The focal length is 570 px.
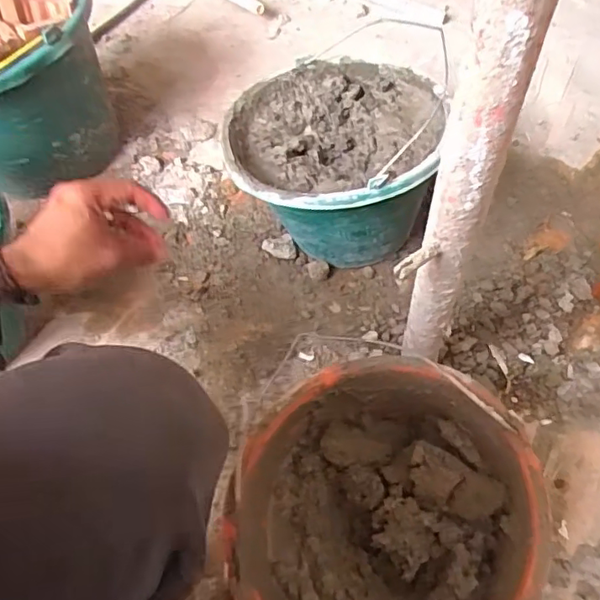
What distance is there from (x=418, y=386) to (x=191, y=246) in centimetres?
43.9

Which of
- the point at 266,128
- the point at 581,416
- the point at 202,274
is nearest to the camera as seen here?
the point at 581,416

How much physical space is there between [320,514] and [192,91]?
79.0 cm

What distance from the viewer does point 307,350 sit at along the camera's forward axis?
69.5 centimetres

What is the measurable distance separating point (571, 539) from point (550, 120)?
63.1 centimetres

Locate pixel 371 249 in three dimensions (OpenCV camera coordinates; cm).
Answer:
(9.2, -6.5, 71.1)

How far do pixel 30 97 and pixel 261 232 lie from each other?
323 millimetres

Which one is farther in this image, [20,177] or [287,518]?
[20,177]

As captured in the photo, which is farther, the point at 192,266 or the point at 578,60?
the point at 578,60

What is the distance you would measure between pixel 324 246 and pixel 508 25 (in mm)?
447

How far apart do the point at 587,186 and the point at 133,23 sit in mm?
901

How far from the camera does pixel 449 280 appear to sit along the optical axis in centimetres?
47.7

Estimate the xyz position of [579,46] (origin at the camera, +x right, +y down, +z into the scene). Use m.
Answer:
(0.515, -0.468, 0.972)

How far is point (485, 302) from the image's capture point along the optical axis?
69.2 cm

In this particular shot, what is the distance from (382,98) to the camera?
707 millimetres

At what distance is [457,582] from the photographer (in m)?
0.434

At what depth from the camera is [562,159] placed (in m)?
0.818

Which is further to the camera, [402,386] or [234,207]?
[234,207]

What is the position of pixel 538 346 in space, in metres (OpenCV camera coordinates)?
(0.286, 0.056, 0.649)

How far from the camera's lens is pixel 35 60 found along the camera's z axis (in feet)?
2.315

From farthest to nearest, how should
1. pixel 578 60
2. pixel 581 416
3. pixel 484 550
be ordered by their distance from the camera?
pixel 578 60 → pixel 581 416 → pixel 484 550

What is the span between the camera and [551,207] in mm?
764

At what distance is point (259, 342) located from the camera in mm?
714
